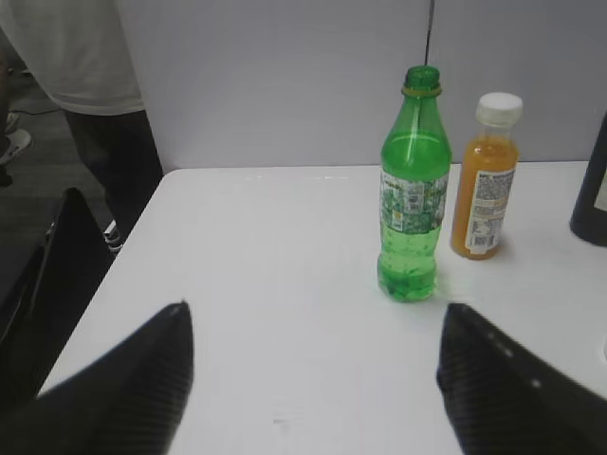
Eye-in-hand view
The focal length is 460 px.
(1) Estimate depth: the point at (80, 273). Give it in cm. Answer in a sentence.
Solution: The point at (80, 273) sits 70.0cm from the camera.
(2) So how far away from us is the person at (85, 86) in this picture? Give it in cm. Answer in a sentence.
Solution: The range from the camera to the person at (85, 86) is 77.6cm.
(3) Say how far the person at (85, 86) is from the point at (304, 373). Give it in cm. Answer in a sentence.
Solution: The person at (85, 86) and the point at (304, 373) sit about 61.4cm from each other.
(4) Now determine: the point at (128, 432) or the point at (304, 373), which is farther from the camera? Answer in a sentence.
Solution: Looking at the point at (128, 432) and the point at (304, 373), the one further back is the point at (304, 373).
